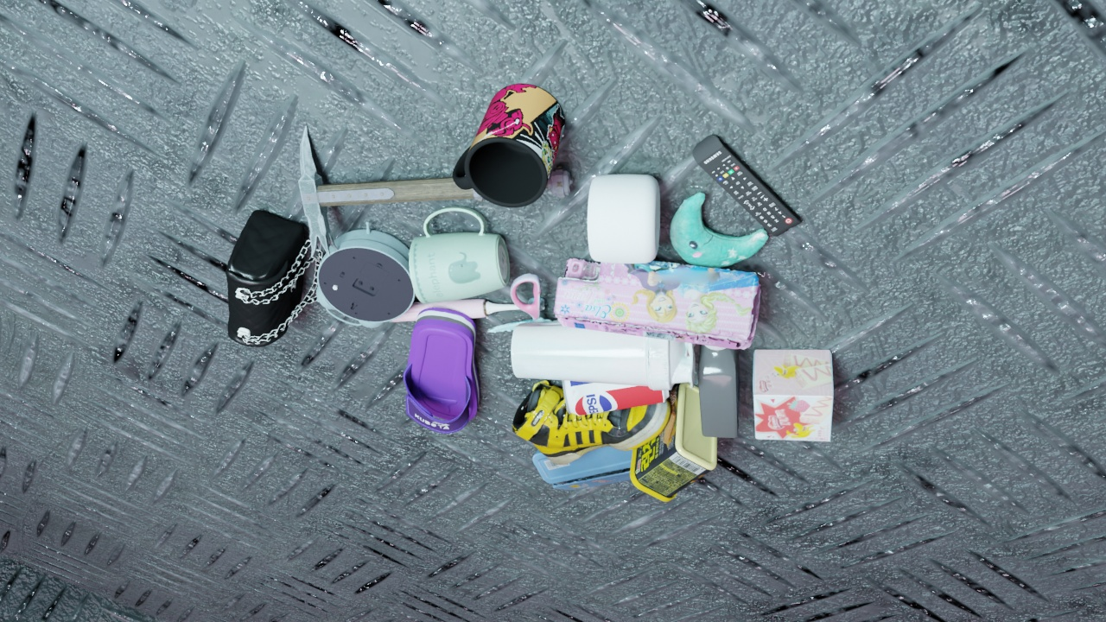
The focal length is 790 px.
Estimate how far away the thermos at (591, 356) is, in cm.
97.3
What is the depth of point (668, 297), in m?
0.866
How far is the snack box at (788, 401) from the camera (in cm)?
100.3
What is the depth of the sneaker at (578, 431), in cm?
110.7
